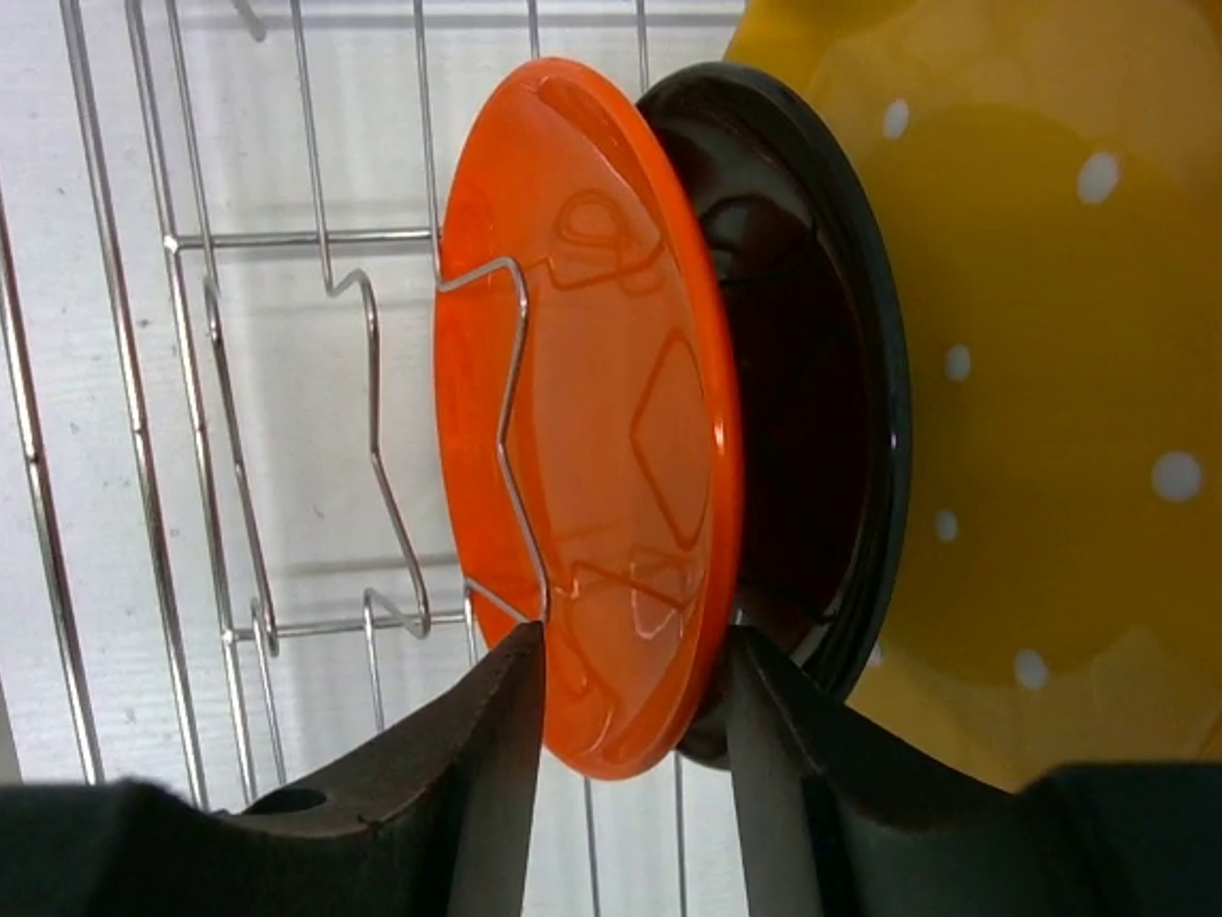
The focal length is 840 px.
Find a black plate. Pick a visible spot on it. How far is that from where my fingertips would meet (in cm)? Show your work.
Where the fingertips would meet: pixel (630, 649), depth: about 14.9 cm
Black plate: pixel (824, 427), depth: about 15.5 cm
Ahead = object depth - fingertip depth = 15.5 - 14.9 = 0.6 cm
Right of the fingertips: about 3.6 cm
Down from the fingertips: about -4.0 cm
Distance = sqrt(ahead^2 + right^2 + down^2) = sqrt(0.6^2 + 3.6^2 + (-4.0)^2) = 5.4 cm
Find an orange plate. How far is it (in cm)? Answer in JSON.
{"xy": [589, 406], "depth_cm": 18.5}
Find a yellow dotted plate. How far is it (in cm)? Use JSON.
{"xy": [1080, 320], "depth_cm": 13.4}
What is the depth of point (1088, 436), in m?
0.14
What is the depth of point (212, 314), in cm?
24.5
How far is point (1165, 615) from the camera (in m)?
0.13
